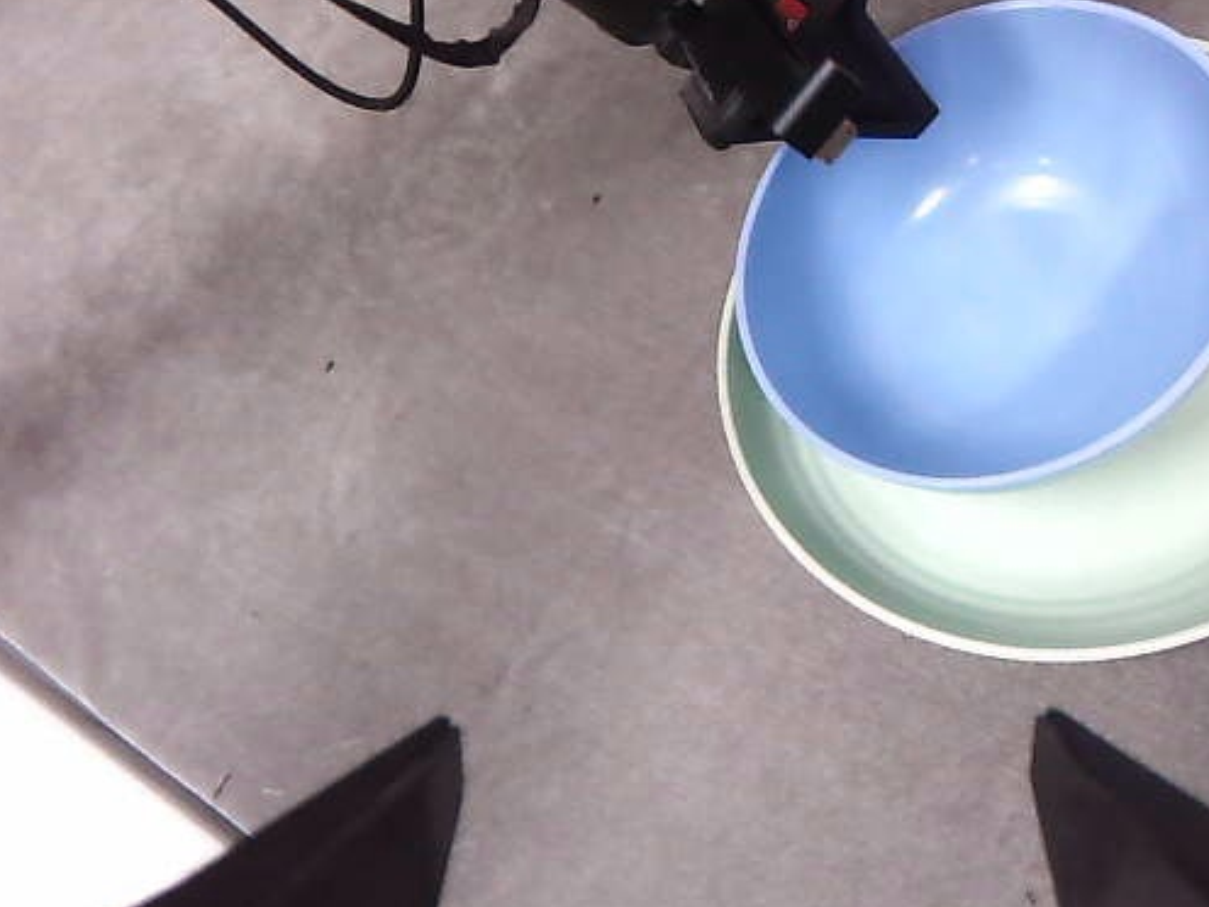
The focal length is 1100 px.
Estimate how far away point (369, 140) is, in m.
0.46
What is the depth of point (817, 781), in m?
0.32
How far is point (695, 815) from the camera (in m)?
0.32
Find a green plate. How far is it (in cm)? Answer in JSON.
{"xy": [1173, 540], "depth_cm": 30.6}
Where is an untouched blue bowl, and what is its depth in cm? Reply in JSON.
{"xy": [978, 301], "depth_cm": 33.8}
